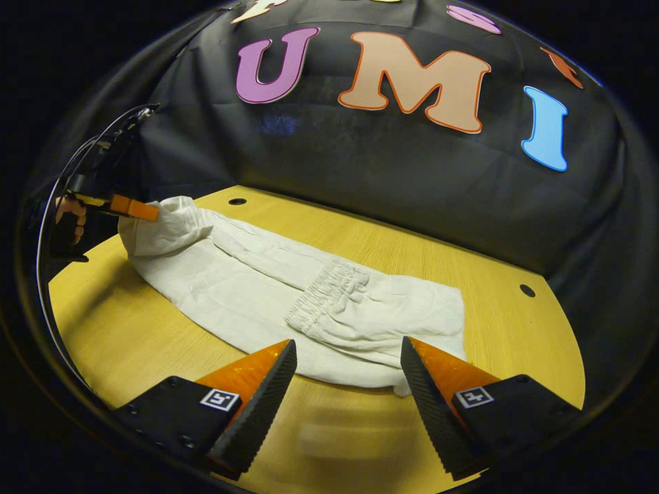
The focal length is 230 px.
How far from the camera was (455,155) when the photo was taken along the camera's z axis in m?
0.44

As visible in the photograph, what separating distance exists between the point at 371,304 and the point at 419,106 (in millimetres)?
518

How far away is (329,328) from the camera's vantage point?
24.1cm

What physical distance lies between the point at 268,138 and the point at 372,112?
0.31 meters

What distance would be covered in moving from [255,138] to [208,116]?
23.3cm

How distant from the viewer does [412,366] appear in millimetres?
114

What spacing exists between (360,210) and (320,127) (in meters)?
0.29

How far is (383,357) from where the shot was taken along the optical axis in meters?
0.21

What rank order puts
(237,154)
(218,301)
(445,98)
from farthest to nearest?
(237,154) > (445,98) > (218,301)

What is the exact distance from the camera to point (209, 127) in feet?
1.87

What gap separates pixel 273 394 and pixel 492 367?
0.33m

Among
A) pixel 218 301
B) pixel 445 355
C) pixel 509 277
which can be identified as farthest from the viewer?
pixel 509 277

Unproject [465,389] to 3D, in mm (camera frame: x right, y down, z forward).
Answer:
(61, 75, 66)

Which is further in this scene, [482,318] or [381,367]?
[482,318]

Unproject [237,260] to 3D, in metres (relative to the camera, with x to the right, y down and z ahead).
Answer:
(-0.171, 0.027, 0.381)

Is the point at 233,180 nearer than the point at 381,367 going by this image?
No

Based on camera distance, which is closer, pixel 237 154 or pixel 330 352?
pixel 330 352

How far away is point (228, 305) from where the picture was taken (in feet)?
0.94

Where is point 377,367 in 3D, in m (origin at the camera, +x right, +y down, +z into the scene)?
(0.051, 0.153, 0.208)

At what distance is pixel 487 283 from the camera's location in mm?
423

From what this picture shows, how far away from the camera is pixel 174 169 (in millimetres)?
658

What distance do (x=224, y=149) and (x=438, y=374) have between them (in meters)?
0.82

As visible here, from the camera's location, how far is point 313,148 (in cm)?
55.1
